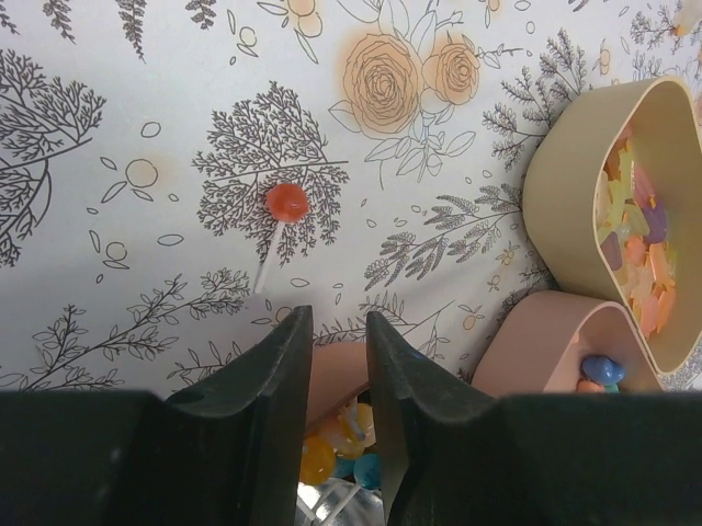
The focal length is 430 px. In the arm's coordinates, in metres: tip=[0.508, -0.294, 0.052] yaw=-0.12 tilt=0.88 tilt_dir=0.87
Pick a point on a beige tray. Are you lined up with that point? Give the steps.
Beige tray: pixel (568, 161)
Where the gripper would land if lowered straight down: (301, 301)
Error right in the image ≈ 0.124 m
Error up in the image ≈ 0.057 m
Image right, in the arm's axes = (cos(yaw), sin(yaw)) = (cos(-0.12), sin(-0.12)) = (0.993, -0.120)
Image up, in the arm's axes = (-sin(yaw), cos(yaw)) = (0.120, 0.993)
Move = error right × image right + error up × image up = 0.124 × (0.993, -0.120) + 0.057 × (0.120, 0.993) = (0.130, 0.042) m
Goal = tip + move = (0.508, -0.294) + (0.130, 0.042) = (0.638, -0.252) m
Distance to move = √(0.130² + 0.042²) = 0.137 m
Lined up (within 0.02 m)? 0.137 ≥ 0.02, so no
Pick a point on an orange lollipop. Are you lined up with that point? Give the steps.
Orange lollipop: pixel (286, 199)
Where the gripper would land if lowered straight down: (301, 301)
Error right in the image ≈ -0.011 m
Error up in the image ≈ 0.040 m
Image right, in the arm's axes = (cos(yaw), sin(yaw)) = (cos(-0.12), sin(-0.12)) = (0.993, -0.120)
Image up, in the arm's axes = (-sin(yaw), cos(yaw)) = (0.120, 0.993)
Move = error right × image right + error up × image up = -0.011 × (0.993, -0.120) + 0.040 × (0.120, 0.993) = (-0.006, 0.041) m
Goal = tip + move = (0.508, -0.294) + (-0.006, 0.041) = (0.502, -0.253) m
Distance to move = √((-0.006)² + 0.041²) = 0.041 m
Lined up (within 0.02 m)? 0.041 ≥ 0.02, so no
